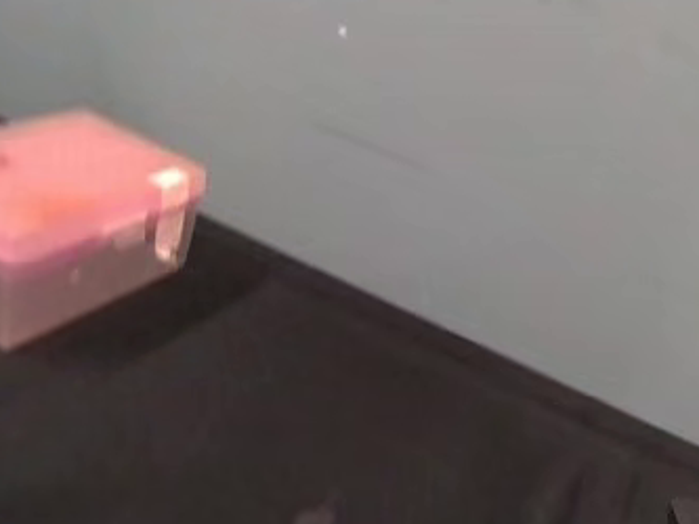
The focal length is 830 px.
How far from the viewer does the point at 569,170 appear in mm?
659

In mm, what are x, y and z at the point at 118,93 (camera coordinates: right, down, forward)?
(-223, -166, 837)

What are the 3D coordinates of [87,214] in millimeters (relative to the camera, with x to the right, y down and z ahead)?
(-107, -20, 356)

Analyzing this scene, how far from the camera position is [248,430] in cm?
34.1

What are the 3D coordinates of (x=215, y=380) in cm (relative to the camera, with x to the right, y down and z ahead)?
(-5.6, 5.0, 36.3)

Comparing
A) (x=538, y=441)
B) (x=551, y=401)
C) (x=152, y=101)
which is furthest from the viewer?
(x=152, y=101)

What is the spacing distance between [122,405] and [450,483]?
134 mm

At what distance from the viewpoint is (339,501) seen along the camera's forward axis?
1.044 ft

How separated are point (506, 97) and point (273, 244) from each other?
0.915 feet

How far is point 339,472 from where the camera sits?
33.1 centimetres

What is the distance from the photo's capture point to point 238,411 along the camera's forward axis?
34.9cm

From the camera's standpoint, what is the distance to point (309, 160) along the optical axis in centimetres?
76.7

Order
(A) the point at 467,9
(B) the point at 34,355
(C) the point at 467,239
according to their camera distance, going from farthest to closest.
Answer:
1. (C) the point at 467,239
2. (A) the point at 467,9
3. (B) the point at 34,355

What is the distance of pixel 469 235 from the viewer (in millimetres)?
720

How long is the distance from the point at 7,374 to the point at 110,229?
70 mm

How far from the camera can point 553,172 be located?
2.184 ft

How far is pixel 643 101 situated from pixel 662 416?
0.905ft

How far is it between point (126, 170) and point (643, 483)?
0.277 metres

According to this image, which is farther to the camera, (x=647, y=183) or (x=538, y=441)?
(x=647, y=183)

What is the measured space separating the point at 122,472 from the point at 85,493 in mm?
15

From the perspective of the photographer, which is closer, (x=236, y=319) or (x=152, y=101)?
(x=236, y=319)

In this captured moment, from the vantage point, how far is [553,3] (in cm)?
62.1
